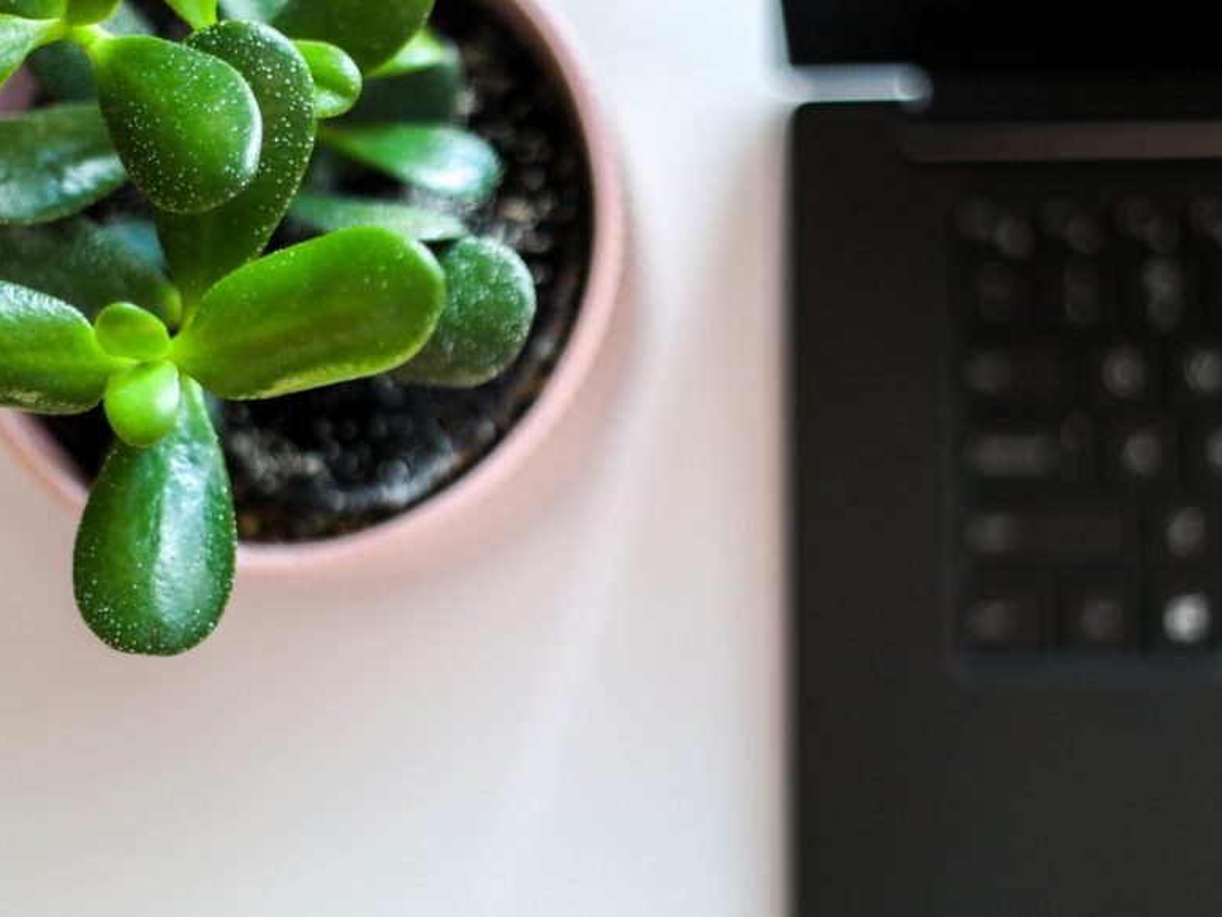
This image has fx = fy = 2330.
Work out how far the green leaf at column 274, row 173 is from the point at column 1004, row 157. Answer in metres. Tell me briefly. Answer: My estimate is 0.19 meters.
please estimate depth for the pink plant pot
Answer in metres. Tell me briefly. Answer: It's 0.47 meters away.
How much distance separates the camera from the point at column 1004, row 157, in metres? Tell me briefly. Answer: That's 0.52 meters.
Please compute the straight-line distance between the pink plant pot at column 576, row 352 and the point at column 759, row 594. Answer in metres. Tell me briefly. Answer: roughly 0.09 meters
